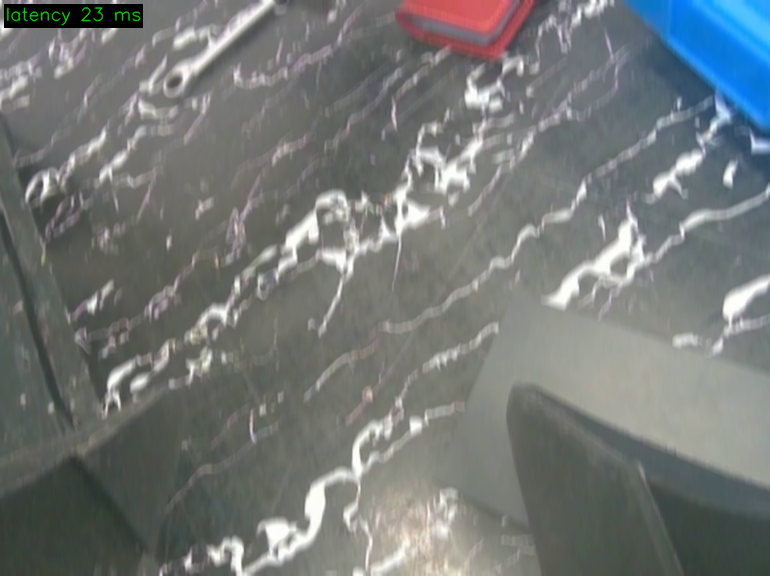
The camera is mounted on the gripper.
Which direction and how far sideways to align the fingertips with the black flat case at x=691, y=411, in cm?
14.4 cm right
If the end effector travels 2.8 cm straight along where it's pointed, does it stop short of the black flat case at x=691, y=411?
Yes
